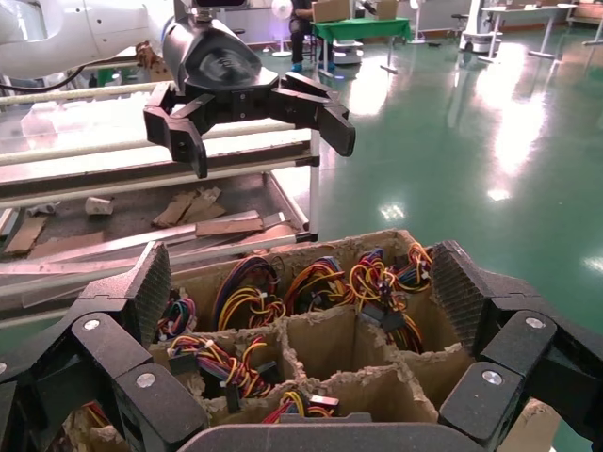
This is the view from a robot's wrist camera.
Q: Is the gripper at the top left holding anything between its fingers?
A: No, it's empty.
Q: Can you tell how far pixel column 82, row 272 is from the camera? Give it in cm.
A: 123.9 centimetres.
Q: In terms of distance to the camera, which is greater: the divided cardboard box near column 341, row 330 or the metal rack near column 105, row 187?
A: The metal rack.
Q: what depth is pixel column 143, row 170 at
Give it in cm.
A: 107.9 centimetres.
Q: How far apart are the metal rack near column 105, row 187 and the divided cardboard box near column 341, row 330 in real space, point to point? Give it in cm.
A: 84.5 centimetres.
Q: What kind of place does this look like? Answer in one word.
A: Factory
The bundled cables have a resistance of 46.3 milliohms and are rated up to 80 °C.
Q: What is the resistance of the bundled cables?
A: The bundled cables have a resistance of 46.3 milliohms.
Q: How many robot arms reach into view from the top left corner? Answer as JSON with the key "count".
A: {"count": 1}
